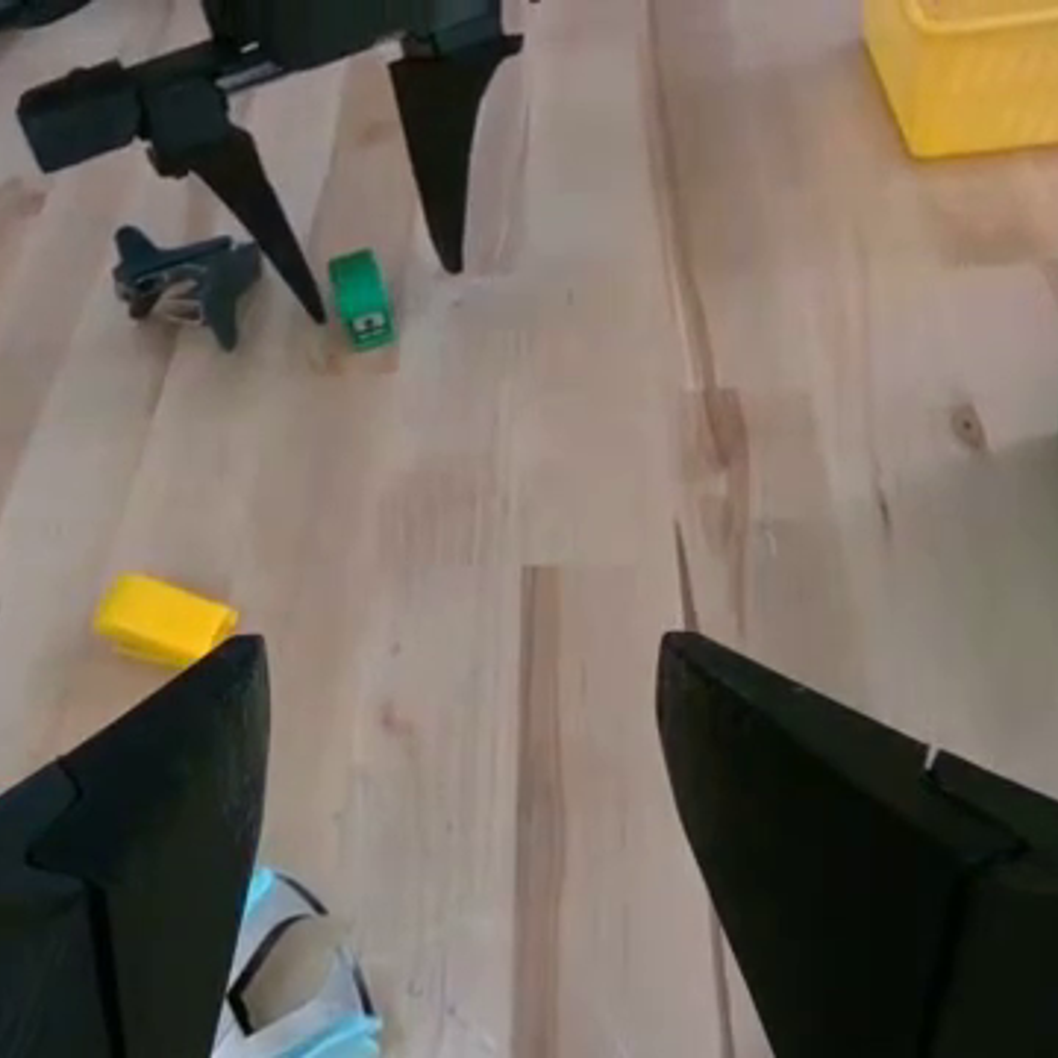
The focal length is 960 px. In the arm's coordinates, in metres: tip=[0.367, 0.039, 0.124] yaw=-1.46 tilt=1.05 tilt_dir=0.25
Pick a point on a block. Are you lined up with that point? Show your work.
Block: pixel (360, 301)
Spot straight below the gripper: (581, 972)
Error right in the picture ≈ -0.049 m
Error up in the picture ≈ 0.212 m
Picture right, in the arm's axes = (cos(yaw), sin(yaw)) = (cos(-1.46), sin(-1.46)) = (0.111, -0.994)
Picture up, in the arm's axes = (-sin(yaw), cos(yaw)) = (0.994, 0.111)
Move = error right * picture right + error up * picture up = -0.049 * (0.111, -0.994) + 0.212 * (0.994, 0.111) = (0.205, 0.072) m
New position = tip + move = (0.367, 0.039) + (0.205, 0.072) = (0.572, 0.111) m
Distance to move = sqrt(0.205^2 + 0.072^2) = 0.217 m
Lined up (within 0.02 m)? 0.217 >= 0.02, so no
